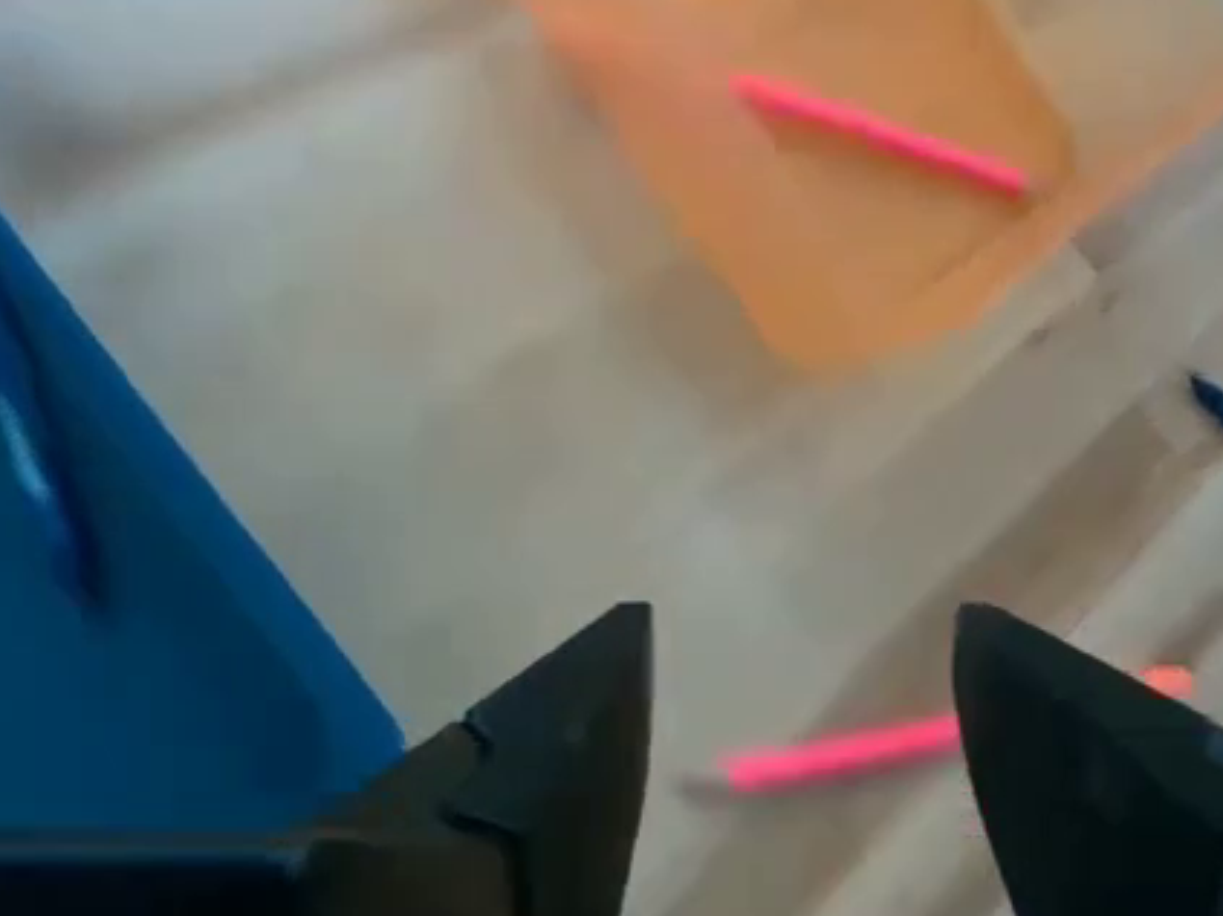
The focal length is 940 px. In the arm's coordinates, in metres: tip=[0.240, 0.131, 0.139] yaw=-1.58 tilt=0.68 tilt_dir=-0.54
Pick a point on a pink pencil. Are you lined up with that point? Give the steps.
Pink pencil: at (770, 93)
Spot straight below the gripper: (552, 681)
Gap right in the image ~ 0.061 m
Gap up in the image ~ 0.191 m
Image right, in the arm's axes = (cos(yaw), sin(yaw)) = (cos(-1.58), sin(-1.58)) = (-0.009, -1.000)
Image up, in the arm's axes = (-sin(yaw), cos(yaw)) = (1.000, -0.009)
Move = gap right * image right + gap up * image up = 0.061 * (-0.009, -1.000) + 0.191 * (1.000, -0.009) = (0.190, -0.063) m
New position = tip + move = (0.240, 0.131) + (0.190, -0.063) = (0.430, 0.068) m
Length of the move = sqrt(0.190**2 + (-0.063)**2) = 0.200 m
Lined up (within 0.02 m)? 0.200 >= 0.02, so no
